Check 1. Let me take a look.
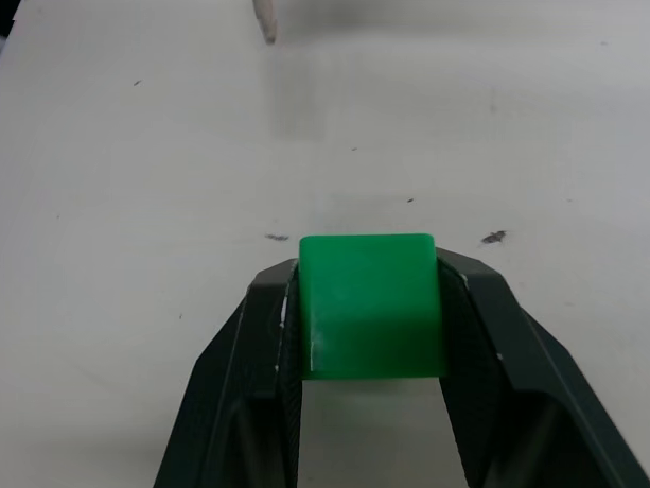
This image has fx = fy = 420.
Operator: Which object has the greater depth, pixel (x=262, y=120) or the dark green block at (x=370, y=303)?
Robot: pixel (x=262, y=120)
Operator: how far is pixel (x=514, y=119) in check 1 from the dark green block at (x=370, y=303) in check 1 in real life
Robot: ~3.5 inches
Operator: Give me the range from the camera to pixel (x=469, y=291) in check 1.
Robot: ~2.8 inches
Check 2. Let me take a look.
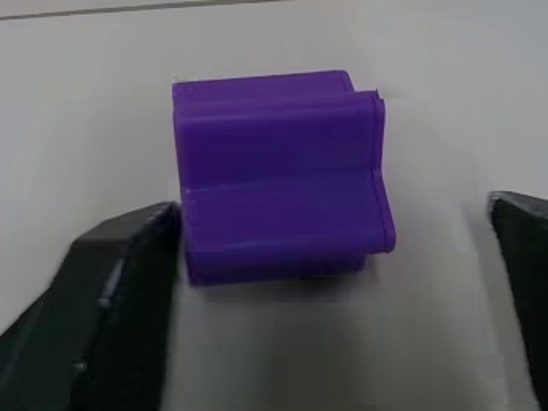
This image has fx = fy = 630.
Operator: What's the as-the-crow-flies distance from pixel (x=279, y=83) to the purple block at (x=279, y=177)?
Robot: ~0.6 inches
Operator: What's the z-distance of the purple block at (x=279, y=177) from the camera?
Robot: ~3.8 inches
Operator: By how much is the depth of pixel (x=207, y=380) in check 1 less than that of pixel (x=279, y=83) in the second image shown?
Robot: 1.5 inches
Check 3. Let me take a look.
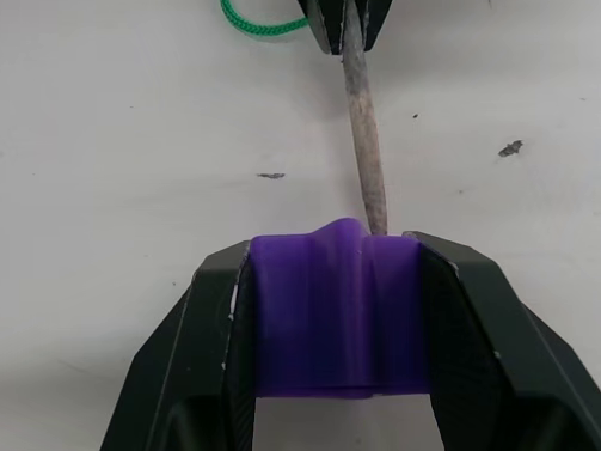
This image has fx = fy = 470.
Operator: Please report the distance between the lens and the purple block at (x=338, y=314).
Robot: ~3.2 inches
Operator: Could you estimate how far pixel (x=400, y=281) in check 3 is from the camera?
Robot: ~3.4 inches
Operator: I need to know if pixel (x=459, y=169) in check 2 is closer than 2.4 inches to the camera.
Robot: no
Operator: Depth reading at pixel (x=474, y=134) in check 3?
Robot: ~4.6 inches
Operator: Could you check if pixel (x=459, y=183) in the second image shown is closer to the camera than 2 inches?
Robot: no
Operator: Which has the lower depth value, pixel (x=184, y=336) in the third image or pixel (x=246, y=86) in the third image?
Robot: pixel (x=184, y=336) in the third image
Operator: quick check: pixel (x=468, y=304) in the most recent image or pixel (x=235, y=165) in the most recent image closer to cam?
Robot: pixel (x=468, y=304) in the most recent image
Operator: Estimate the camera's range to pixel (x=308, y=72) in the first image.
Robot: ~5.4 inches
